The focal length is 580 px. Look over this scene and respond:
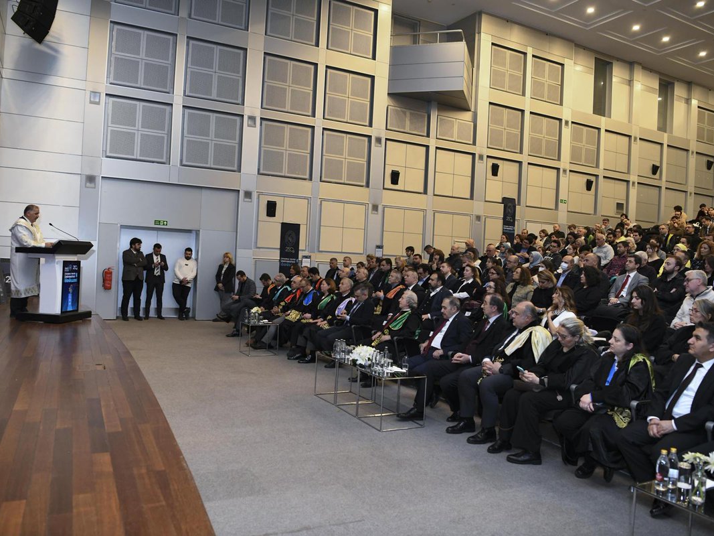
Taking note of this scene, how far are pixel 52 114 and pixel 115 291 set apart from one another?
3.67 m

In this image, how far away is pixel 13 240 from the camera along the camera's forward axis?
7.81m

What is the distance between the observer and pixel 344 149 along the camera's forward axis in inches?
551

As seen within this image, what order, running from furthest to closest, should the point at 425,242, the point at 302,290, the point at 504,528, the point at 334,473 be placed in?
the point at 425,242 → the point at 302,290 → the point at 334,473 → the point at 504,528

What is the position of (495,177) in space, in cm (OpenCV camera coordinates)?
(384, -251, 1594)

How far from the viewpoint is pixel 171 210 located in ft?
40.8

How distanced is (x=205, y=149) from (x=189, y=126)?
564 mm

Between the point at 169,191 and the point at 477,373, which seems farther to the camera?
the point at 169,191

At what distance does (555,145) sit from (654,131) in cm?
421

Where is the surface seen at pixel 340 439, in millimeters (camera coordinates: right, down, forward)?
(-132, 1355, 4539)

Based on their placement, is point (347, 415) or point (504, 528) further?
point (347, 415)

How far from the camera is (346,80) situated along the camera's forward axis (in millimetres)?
13931

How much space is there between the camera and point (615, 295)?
774 cm

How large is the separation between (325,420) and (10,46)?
1023cm

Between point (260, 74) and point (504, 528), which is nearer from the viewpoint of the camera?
point (504, 528)

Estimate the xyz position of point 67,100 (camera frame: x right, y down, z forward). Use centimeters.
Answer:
(-574, -333, 1144)

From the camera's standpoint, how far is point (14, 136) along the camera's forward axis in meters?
11.1

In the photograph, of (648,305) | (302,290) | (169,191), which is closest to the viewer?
(648,305)

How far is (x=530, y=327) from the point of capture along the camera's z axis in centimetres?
498

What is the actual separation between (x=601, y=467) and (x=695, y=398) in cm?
92

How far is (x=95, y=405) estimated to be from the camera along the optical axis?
14.4 feet

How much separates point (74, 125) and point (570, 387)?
430 inches

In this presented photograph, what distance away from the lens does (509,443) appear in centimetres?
449
